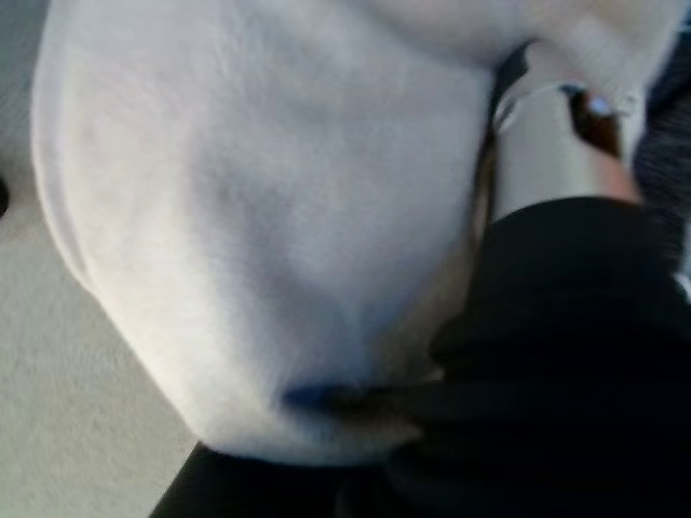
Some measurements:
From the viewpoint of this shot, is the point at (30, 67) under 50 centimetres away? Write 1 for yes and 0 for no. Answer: 1
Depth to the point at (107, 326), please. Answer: 0.311 metres.
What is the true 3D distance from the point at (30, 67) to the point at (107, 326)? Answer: 0.225 metres.
